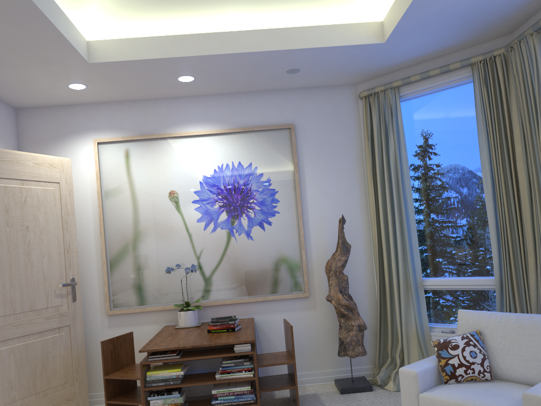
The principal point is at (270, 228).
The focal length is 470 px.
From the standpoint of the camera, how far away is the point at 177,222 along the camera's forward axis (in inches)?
154

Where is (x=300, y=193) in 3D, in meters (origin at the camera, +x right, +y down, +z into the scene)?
(0.25, -0.30, 3.97)

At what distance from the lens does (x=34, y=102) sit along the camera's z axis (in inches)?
149

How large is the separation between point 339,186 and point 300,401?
1.76 m

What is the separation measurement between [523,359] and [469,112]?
1867mm

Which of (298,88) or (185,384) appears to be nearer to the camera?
(185,384)

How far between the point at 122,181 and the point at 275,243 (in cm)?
138

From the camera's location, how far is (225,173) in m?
3.94

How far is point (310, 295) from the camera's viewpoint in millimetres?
3944

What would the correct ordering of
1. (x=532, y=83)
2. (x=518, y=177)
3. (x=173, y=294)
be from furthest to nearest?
(x=173, y=294)
(x=518, y=177)
(x=532, y=83)

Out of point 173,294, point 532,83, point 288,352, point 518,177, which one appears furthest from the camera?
point 173,294

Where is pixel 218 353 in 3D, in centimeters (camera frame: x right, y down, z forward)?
(-34, 81, 304)

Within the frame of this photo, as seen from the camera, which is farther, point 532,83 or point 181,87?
point 181,87

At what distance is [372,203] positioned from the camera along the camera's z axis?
3.92m

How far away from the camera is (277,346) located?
12.9 feet

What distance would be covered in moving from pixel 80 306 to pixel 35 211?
822mm

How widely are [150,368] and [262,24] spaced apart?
2.46 meters

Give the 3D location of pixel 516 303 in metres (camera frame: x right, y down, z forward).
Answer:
(1.69, 0.52, 3.21)

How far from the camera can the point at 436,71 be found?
11.4ft

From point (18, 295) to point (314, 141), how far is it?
2550 mm

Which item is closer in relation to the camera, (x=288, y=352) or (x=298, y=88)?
(x=288, y=352)

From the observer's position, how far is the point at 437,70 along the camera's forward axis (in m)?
3.48

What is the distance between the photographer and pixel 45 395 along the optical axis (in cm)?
338
